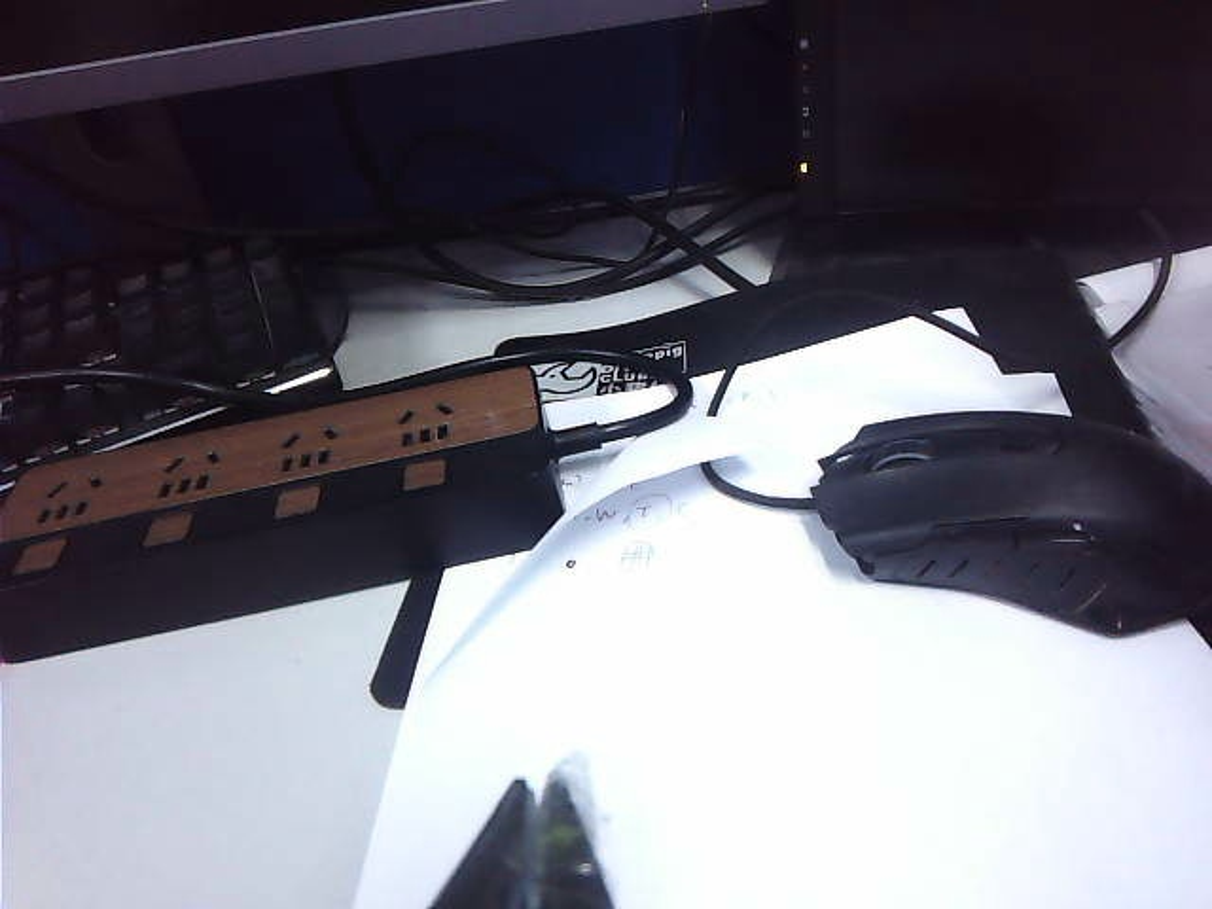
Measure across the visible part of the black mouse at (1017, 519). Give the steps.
True size ≈ 5.9 cm
Edges: (998, 600), (1043, 414)
Size in the image = √((1043 - 998)² + (600 - 414)²) = 191 px
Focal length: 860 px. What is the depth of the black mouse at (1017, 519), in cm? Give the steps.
Depth = focal length × true size / size in the image = 860 × 5.9 / 191 = 26.6 cm
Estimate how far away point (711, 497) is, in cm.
30.3
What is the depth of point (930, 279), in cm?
38.1
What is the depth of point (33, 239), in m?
0.512
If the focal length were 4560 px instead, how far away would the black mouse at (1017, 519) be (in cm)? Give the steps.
Depth = focal length × true size / size in the image = 4560 × 5.9 / 191 = 140.9 cm
